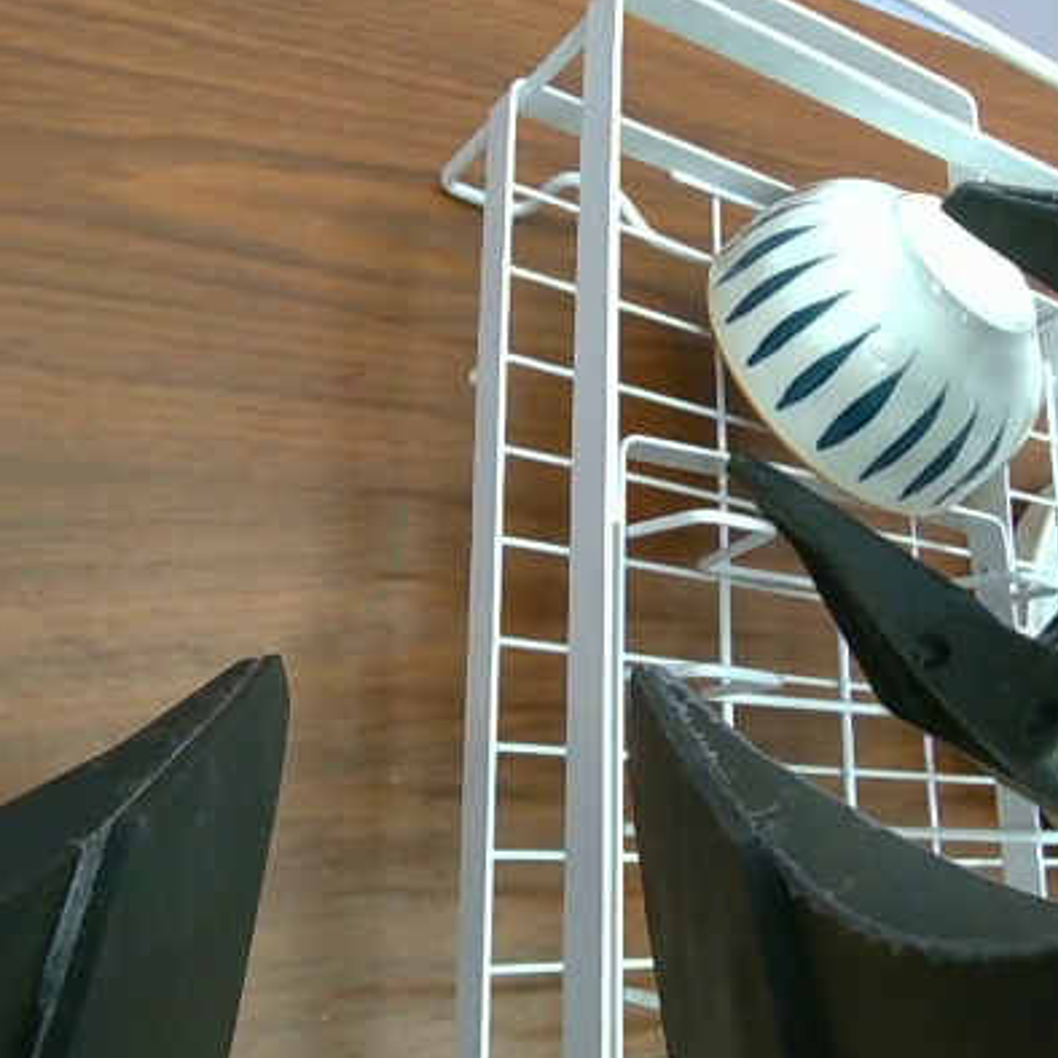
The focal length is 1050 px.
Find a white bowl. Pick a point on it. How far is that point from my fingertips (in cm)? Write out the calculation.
Where the fingertips would meet: pixel (453, 686), depth ≈ 14.8 cm
White bowl: pixel (874, 328), depth ≈ 28.1 cm
Forward = object depth − fingertip depth = 28.1 − 14.8 = 13.3 cm
Right of the fingertips ≈ 10.6 cm
Down from the fingertips ≈ -7.4 cm
Straight-line distance = √(forward² + right² + down²) = √(13.3² + 10.6² + (-7.4)²) = 18.5 cm
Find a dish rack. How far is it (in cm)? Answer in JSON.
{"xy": [616, 551], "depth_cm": 22.0}
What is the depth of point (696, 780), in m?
0.10
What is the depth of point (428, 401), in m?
0.33
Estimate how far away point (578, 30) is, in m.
0.27
